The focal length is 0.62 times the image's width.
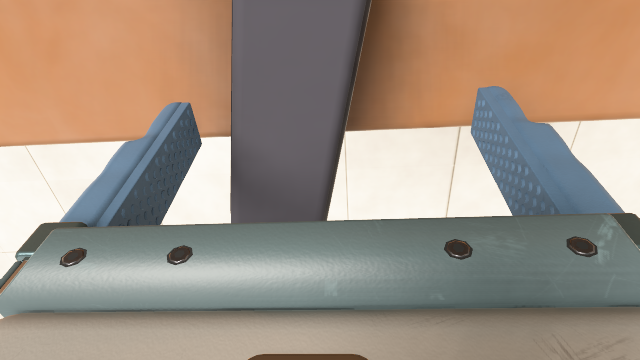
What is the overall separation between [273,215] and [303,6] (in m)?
0.09

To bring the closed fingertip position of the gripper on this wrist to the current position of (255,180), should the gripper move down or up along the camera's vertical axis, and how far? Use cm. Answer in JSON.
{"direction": "down", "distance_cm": 2.6}

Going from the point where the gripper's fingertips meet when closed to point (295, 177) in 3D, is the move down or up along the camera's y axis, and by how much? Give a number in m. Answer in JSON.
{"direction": "down", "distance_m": 0.024}

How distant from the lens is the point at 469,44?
182 mm

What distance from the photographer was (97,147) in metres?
1.13

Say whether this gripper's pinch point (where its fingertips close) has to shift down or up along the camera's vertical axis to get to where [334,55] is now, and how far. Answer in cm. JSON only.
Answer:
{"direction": "up", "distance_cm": 1.9}

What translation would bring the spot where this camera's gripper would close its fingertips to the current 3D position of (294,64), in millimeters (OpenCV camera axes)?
(-14, -16, -17)

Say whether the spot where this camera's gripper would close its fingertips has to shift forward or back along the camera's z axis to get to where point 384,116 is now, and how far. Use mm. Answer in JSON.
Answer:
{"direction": "forward", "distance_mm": 43}

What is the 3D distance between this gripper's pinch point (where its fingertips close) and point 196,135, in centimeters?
5.6

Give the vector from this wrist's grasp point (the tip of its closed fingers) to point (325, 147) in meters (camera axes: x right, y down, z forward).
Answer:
(-0.002, 0.012, 0.004)

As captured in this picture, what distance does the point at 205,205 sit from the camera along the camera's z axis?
48.94 inches

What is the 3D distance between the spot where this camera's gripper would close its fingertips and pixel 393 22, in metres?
0.05

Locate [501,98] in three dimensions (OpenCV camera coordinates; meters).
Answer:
(0.064, -0.029, 0.141)

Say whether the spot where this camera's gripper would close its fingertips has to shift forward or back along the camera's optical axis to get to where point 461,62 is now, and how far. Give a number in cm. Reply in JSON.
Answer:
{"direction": "forward", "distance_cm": 2.5}

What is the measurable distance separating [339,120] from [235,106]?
0.135 ft

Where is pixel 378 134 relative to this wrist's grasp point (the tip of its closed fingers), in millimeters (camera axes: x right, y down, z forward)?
(151, -96, 910)

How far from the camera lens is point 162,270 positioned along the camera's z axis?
0.236 ft

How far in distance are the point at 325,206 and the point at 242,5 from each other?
94 mm

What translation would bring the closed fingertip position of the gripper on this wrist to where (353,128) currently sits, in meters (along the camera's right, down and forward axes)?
(0.013, -0.002, 0.049)

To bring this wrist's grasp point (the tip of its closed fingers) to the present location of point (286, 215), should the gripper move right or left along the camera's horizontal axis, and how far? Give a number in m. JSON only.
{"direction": "left", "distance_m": 0.020}
